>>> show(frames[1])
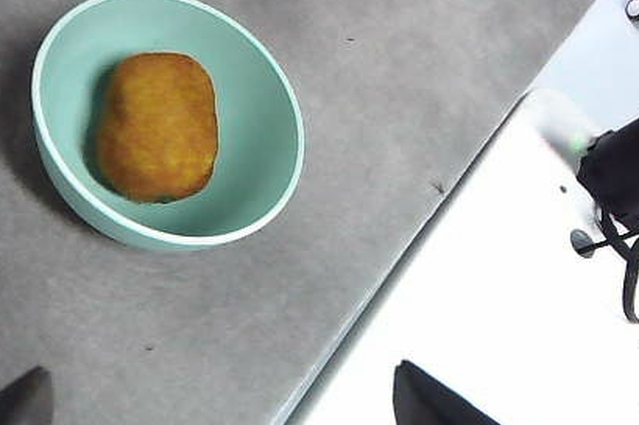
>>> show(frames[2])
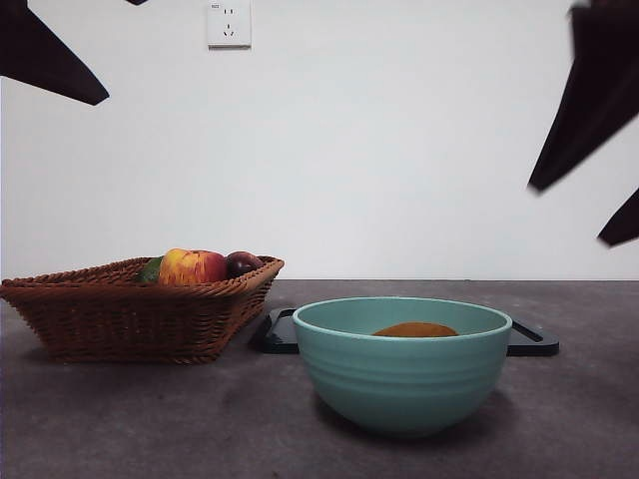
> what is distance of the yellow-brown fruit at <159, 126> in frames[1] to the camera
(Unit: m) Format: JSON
{"answer_m": 0.305}
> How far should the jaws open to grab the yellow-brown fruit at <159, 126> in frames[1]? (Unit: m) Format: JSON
{"answer_m": 0.054}
